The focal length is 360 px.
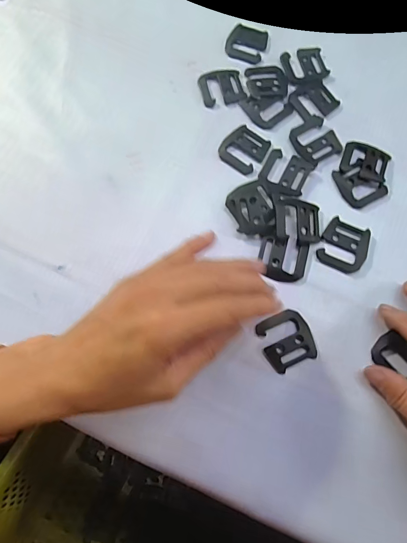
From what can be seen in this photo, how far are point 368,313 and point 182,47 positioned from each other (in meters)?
0.287

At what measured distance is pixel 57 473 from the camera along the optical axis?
1.309ft

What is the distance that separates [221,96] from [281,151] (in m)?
0.075

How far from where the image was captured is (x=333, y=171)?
299 mm

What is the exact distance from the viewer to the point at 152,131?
31.4 centimetres

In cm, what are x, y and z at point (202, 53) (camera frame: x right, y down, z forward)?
(-0.1, -20.2, 33.2)

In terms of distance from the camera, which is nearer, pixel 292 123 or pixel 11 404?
pixel 11 404

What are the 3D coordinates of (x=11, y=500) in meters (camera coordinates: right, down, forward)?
(-0.185, 0.221, 0.346)

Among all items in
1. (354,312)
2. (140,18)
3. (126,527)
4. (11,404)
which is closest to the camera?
(11,404)

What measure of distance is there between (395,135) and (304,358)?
21.2 cm

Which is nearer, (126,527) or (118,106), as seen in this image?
(118,106)

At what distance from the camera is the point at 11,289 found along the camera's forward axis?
0.271 metres

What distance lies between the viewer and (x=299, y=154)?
11.95 inches

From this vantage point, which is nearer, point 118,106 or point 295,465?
point 295,465

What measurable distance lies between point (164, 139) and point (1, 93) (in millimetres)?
156

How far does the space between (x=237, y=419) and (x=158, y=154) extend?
222 millimetres

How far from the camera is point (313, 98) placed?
1.045 feet

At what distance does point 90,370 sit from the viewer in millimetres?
190

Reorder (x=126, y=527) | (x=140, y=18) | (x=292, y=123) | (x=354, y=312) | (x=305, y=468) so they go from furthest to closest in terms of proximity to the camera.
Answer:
(x=126, y=527) > (x=140, y=18) > (x=292, y=123) > (x=354, y=312) > (x=305, y=468)

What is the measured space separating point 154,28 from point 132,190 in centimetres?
16.8

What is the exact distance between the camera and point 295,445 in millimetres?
242

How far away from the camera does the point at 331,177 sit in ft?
0.978

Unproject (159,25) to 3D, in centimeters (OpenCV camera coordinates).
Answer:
(-4.2, -23.4, 34.0)
